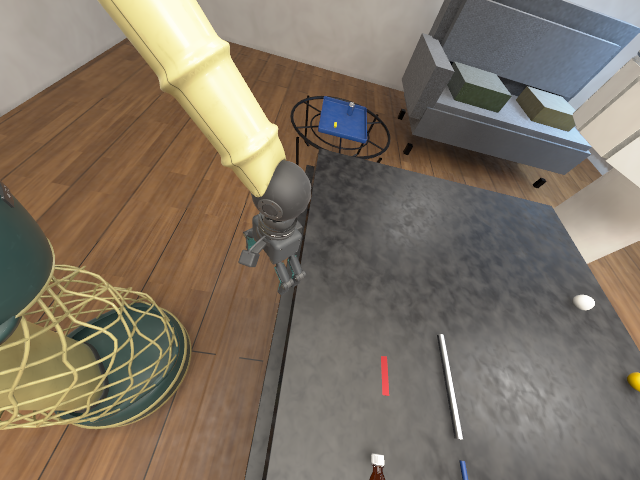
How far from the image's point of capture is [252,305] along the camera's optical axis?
1691 mm

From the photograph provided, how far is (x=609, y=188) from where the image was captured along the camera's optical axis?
1.528 meters

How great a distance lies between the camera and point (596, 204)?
1.581 m

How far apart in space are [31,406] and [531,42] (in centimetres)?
443.8

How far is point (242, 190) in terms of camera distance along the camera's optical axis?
2236 mm

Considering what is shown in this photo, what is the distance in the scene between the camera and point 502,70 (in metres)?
2.827

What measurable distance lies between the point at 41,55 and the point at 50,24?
0.315m

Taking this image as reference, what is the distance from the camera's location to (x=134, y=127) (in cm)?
238.8

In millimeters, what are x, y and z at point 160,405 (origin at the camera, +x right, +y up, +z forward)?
(-811, -841, 1272)

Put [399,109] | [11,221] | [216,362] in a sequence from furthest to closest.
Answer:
1. [399,109]
2. [216,362]
3. [11,221]

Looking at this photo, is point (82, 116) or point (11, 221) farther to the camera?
point (82, 116)

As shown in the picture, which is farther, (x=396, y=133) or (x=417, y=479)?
(x=396, y=133)

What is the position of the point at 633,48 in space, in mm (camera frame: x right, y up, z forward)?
(4330, 2645, 3457)

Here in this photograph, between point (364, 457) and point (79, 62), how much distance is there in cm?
420.6

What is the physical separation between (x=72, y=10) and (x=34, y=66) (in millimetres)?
771

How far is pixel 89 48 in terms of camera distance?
2.788 meters

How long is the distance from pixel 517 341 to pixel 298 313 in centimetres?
70.1

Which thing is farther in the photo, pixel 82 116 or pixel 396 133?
pixel 396 133

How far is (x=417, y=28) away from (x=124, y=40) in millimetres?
3908

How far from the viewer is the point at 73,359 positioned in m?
0.981

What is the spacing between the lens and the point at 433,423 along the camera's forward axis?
613mm

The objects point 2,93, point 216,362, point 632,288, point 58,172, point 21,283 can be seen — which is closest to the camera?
point 21,283

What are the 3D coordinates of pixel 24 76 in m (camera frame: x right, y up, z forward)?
(-2.638, 1.460, 2.234)
